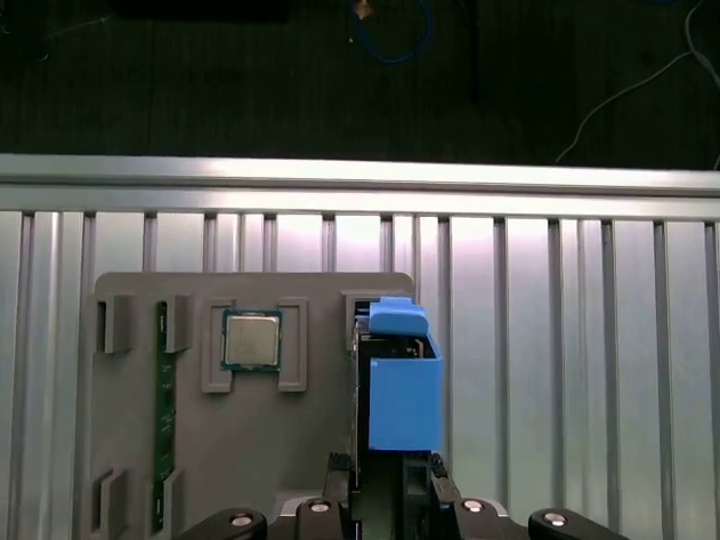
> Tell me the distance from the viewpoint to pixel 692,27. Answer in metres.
1.2
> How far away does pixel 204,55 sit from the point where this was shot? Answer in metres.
1.1
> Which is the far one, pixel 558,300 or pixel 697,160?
pixel 697,160
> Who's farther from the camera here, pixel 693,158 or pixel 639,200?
pixel 693,158
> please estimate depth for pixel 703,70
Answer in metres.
1.2
